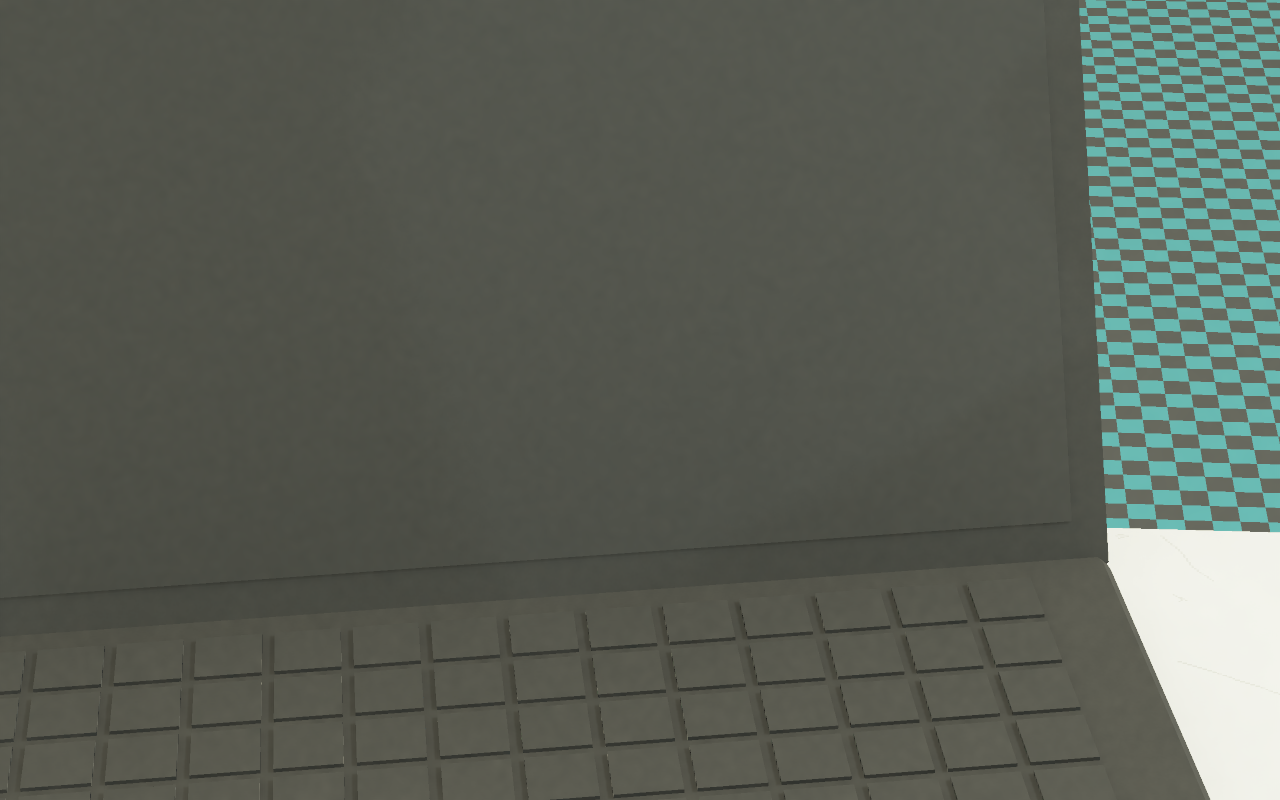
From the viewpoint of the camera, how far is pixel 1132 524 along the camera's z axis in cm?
221.6

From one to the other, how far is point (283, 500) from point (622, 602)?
0.09 metres

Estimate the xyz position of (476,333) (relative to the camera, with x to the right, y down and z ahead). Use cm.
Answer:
(-4.0, -1.6, 71.6)

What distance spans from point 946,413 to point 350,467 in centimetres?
14.9

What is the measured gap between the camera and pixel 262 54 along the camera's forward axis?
70.8cm

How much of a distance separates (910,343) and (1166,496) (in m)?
1.56

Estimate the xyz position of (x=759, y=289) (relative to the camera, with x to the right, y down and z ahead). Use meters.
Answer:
(0.030, -0.027, 0.721)

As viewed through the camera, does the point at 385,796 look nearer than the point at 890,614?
Yes

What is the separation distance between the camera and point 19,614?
2.332 ft

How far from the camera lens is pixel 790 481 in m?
0.72

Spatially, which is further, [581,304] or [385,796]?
[581,304]

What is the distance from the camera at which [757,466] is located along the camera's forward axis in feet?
2.37

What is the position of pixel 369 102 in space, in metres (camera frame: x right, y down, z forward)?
(-0.066, -0.073, 0.711)

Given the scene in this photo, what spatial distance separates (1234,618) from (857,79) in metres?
0.17

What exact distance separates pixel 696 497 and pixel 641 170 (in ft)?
0.27

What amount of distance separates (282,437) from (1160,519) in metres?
1.59

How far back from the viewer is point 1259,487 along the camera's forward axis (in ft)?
7.41

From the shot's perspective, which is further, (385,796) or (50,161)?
(50,161)

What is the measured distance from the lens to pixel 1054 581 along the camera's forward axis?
723mm

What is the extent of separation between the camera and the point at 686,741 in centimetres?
67.0

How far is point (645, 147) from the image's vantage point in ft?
2.35
